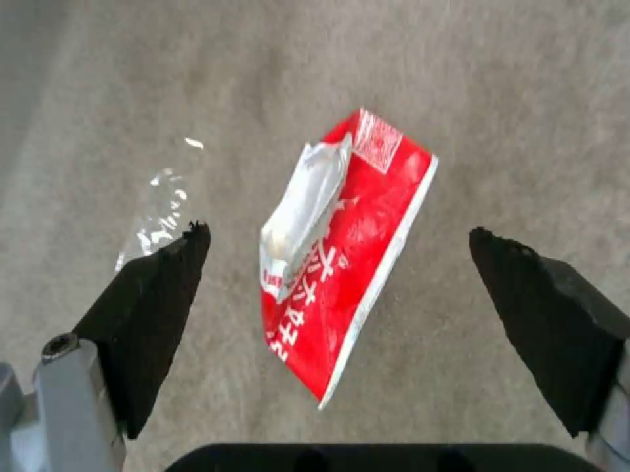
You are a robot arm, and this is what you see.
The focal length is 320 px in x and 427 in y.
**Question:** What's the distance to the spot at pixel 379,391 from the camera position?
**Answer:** The camera is 24.3 cm from the spot at pixel 379,391.

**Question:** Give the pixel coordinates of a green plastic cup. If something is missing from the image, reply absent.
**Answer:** absent

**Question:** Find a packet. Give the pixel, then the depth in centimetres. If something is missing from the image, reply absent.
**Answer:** 341,262, 22.8 cm

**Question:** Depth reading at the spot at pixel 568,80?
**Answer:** Close to 23.5 cm.

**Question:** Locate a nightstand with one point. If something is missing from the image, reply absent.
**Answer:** absent

